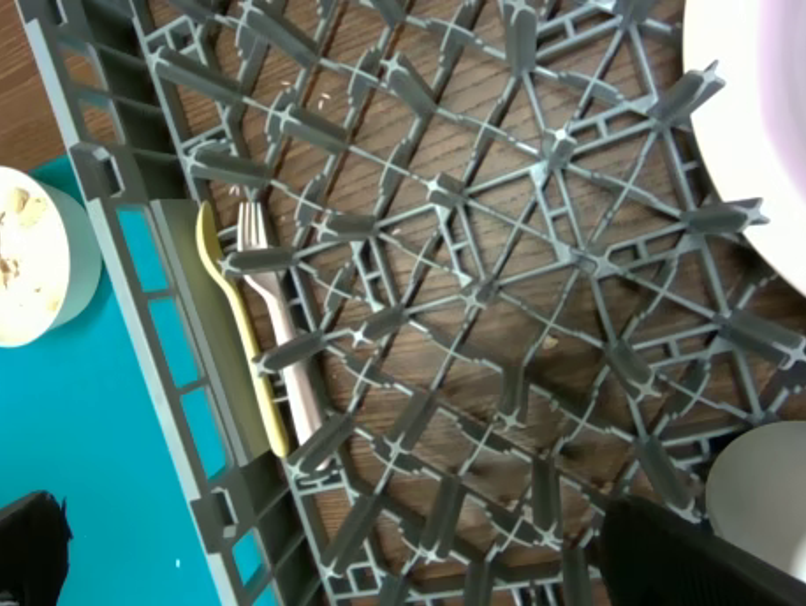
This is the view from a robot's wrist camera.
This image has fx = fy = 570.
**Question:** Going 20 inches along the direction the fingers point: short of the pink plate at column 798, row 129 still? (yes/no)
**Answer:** no

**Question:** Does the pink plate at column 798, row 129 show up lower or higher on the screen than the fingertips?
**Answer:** higher

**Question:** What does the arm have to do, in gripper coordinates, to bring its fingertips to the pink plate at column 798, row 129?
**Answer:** 201 millimetres right, 42 millimetres up, 187 millimetres forward

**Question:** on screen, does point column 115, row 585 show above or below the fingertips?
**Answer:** below

